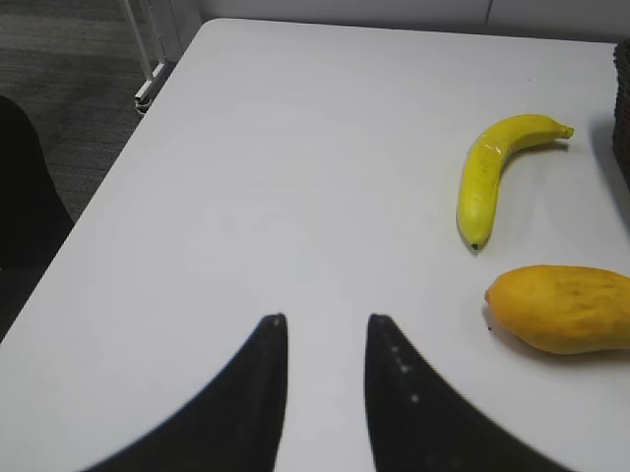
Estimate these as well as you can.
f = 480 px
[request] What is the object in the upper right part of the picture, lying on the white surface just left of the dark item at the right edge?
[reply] It is a yellow banana.
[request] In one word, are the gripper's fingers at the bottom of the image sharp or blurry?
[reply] Blurry.
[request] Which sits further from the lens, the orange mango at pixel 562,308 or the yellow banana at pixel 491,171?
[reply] yellow banana
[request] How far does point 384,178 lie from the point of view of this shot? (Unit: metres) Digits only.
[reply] 0.439
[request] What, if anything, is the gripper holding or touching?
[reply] The gripper is not holding anything.
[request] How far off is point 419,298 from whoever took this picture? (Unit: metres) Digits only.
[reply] 0.362
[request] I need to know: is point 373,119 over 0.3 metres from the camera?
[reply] Yep
